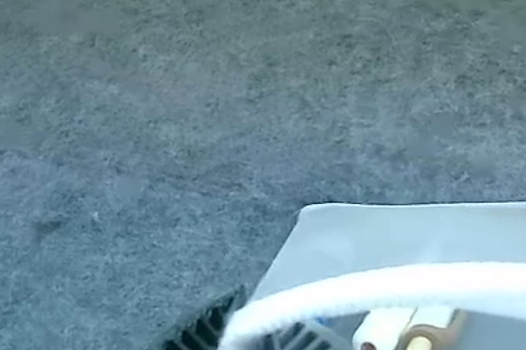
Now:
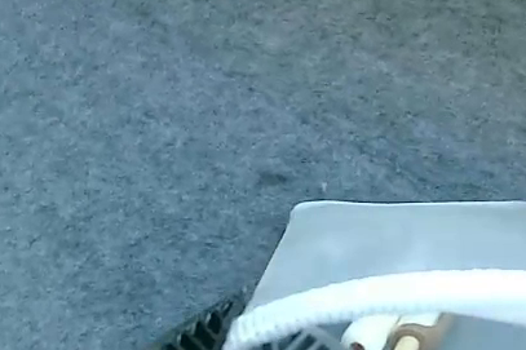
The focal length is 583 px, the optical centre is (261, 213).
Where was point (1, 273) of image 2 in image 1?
out of view
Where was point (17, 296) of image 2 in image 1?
out of view
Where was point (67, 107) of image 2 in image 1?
out of view
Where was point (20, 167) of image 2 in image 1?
out of view
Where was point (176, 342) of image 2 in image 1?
on the gripper
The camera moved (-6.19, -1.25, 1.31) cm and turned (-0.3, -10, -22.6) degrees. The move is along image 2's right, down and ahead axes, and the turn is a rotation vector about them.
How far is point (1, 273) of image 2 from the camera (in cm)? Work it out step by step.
Same point in image 1: out of view, so can't triangulate
Depth by eye ≈ 30.0 cm
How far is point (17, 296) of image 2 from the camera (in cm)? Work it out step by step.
Same point in image 1: out of view, so can't triangulate
Depth by eye ≈ 29.4 cm
